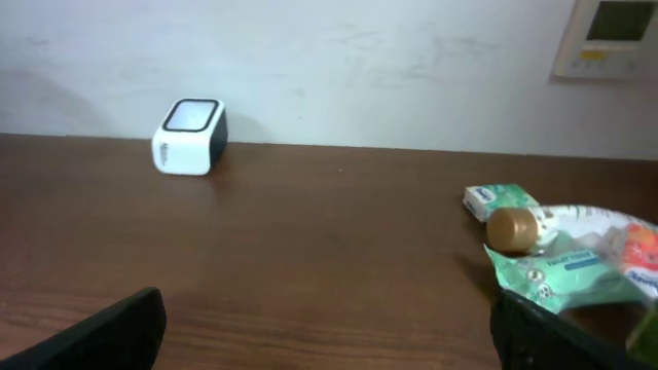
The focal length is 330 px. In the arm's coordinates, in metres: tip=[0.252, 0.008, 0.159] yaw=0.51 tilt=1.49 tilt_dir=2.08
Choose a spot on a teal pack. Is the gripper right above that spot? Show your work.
Teal pack: at (556, 269)
Where the gripper would land: below the image
Error right in the image: about 0.199 m
Error up in the image: about 0.147 m
Image right, in the arm's axes = (cos(yaw), sin(yaw)) = (cos(0.51), sin(0.51)) = (0.873, 0.488)
Image up, in the arm's axes = (-sin(yaw), cos(yaw)) = (-0.488, 0.873)
Move = error right * image right + error up * image up = 0.199 * (0.873, 0.488) + 0.147 * (-0.488, 0.873) = (0.102, 0.225) m
Target = tip + move = (0.252, 0.008) + (0.102, 0.225) = (0.354, 0.233) m
Distance to move = sqrt(0.102^2 + 0.225^2) = 0.247 m
Lined up (within 0.02 m)? 0.247 >= 0.02, so no
